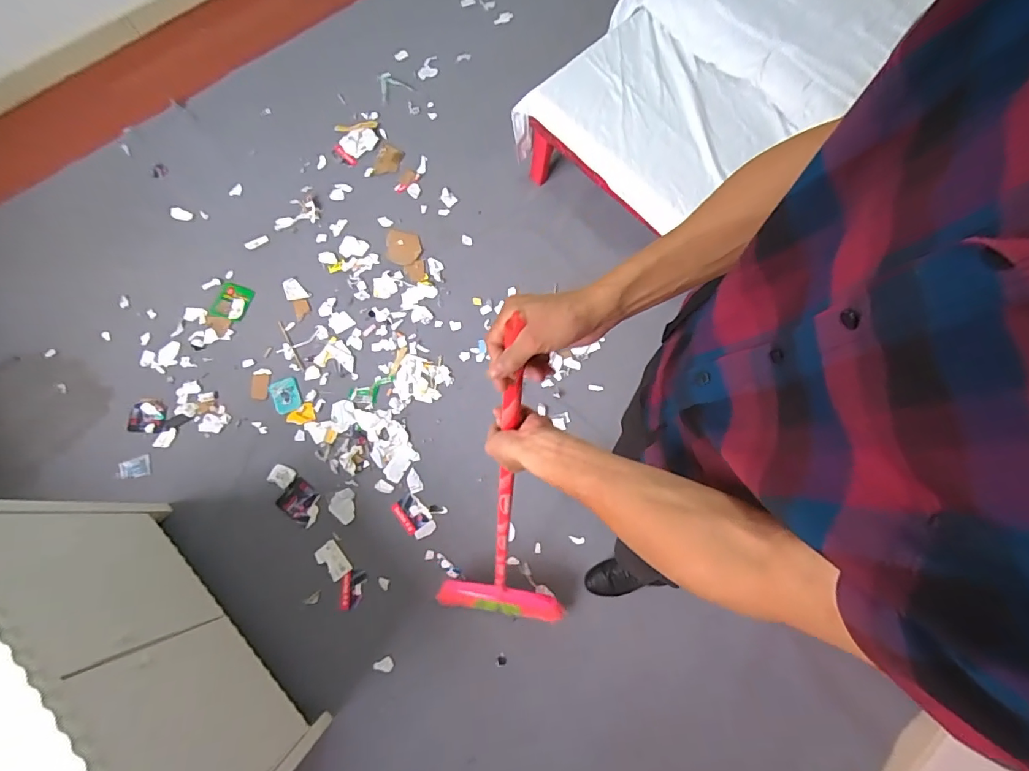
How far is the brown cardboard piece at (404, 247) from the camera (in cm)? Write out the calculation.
Opposite edges: (404, 231), (404, 266)
Actual size ≈ 11.9 cm
Size in pixels = 266 - 231 = 35 px
Focal length ≈ 460 px
Depth = focal length · actual size / size in pixels = 460 · 11.9 / 35 = 156.4 cm
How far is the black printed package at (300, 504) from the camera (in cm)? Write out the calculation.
Opposite edges: (283, 491), (316, 520)
Actual size ≈ 12.5 cm
Size in pixels = √((316 - 283)² + (520 - 491)²) = 44 px
Depth = focal length · actual size / size in pixels = 460 · 12.5 / 44 = 130.7 cm
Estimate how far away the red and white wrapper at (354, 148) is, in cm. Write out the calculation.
Opposite edges: (339, 157), (375, 128)
Actual size ≈ 16.4 cm
Size in pixels = √((375 - 339)² + (157 - 128)²) = 46 px
Depth = focal length · actual size / size in pixels = 460 · 16.4 / 46 = 164.0 cm
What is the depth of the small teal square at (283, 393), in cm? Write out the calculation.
Opposite edges: (279, 379), (291, 412)
Actual size ≈ 10.7 cm
Size in pixels = √((291 - 279)² + (412 - 379)²) = 35 px
Depth = focal length · actual size / size in pixels = 460 · 10.7 / 35 = 140.6 cm
